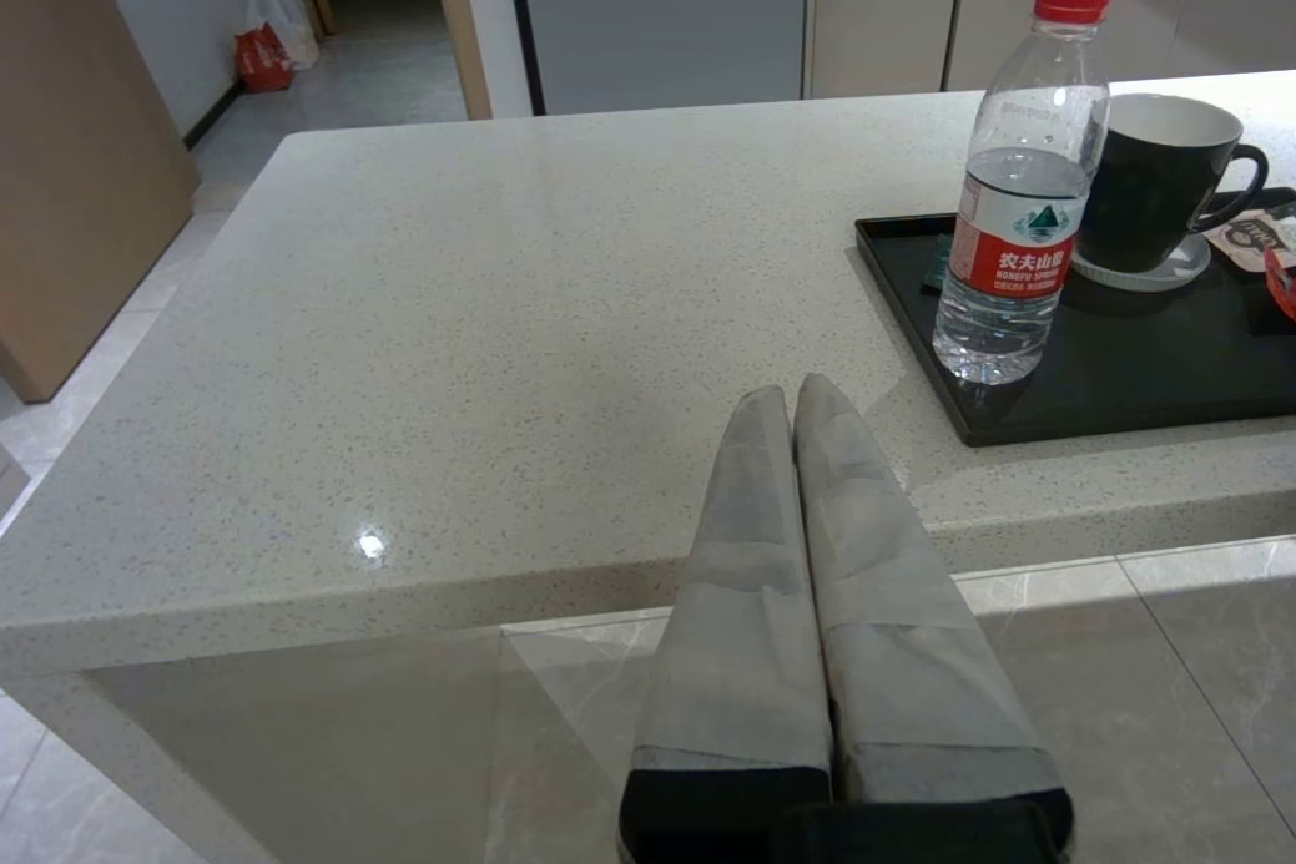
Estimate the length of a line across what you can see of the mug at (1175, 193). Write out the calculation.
Physical size ≈ 10.7 cm
Edges: (1159, 263), (1197, 101)
Size in pixels = sqrt((1197 - 1159)^2 + (263 - 101)^2) = 166 px
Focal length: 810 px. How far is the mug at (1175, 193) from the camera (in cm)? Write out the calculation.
Depth = focal length * physical size / size in pixels = 810 * 10.7 / 166 = 52.2 cm
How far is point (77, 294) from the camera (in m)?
1.939
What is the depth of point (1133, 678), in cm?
130.3
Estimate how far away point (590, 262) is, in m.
0.602
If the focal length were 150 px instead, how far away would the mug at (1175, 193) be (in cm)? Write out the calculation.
Depth = focal length * physical size / size in pixels = 150 * 10.7 / 166 = 9.7 cm
